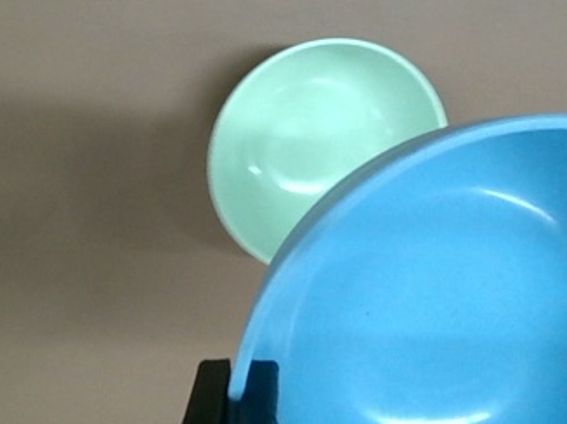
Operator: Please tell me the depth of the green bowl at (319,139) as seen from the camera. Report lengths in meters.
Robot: 0.398 m.
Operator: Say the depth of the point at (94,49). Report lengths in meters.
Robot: 0.368 m.
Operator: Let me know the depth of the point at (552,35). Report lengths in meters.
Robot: 0.426 m.
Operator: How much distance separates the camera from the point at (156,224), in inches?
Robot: 16.3 in.
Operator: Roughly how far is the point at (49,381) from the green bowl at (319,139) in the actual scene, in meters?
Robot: 0.230 m.
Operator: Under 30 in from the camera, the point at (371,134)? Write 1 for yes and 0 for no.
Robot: 1
